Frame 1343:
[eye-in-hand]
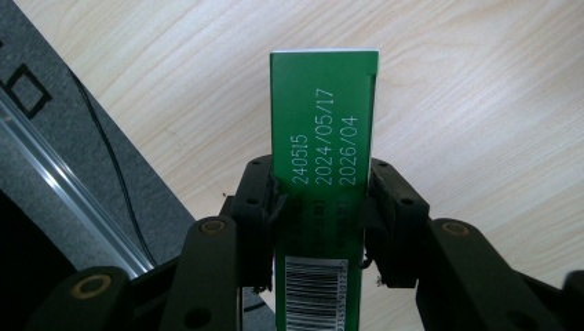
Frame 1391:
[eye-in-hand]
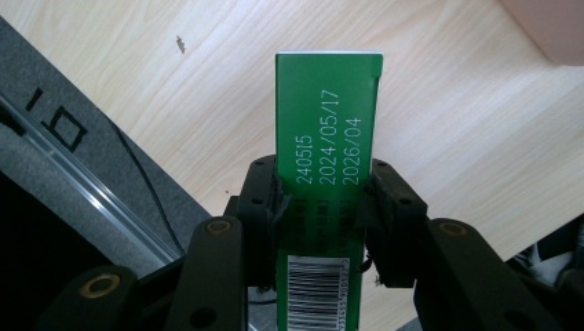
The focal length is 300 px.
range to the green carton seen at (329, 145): 9 cm
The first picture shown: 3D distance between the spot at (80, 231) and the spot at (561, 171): 122 cm
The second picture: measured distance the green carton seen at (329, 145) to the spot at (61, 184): 133 cm
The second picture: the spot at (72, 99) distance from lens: 100 cm
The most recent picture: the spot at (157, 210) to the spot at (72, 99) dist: 47 cm
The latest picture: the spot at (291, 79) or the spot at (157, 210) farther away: the spot at (157, 210)
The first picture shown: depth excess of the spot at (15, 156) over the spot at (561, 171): 73 cm
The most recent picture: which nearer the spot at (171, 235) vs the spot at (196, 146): the spot at (196, 146)
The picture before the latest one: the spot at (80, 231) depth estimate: 100 cm
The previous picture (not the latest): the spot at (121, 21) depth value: 21 cm
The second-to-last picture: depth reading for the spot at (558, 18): 19 cm
